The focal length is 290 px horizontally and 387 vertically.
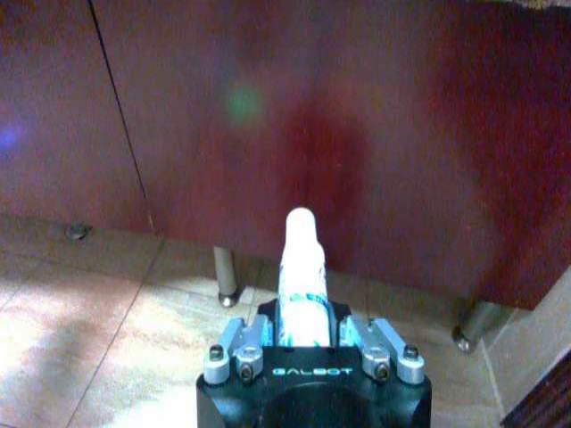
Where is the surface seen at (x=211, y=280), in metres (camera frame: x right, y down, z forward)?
(-0.204, 0.122, 0.776)

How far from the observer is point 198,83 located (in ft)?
1.394

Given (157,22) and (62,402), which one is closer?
(157,22)

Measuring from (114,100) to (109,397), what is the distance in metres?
0.449

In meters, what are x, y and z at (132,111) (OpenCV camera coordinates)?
(-0.251, -0.131, 0.466)

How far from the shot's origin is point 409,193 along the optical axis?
1.514ft

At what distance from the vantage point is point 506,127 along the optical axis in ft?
1.273

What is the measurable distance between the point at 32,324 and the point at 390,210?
2.698ft

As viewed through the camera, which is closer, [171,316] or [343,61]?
[343,61]

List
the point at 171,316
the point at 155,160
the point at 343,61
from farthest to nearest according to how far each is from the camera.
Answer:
the point at 171,316 > the point at 155,160 > the point at 343,61

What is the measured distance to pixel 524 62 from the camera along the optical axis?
0.349 metres

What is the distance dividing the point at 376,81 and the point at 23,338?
84.7 centimetres

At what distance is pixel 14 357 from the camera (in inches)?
24.99

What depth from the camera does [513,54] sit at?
0.346 m

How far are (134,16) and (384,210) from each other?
0.430m

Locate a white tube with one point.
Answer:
(301, 277)

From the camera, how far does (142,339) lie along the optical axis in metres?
0.672

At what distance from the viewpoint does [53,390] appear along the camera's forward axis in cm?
59.7
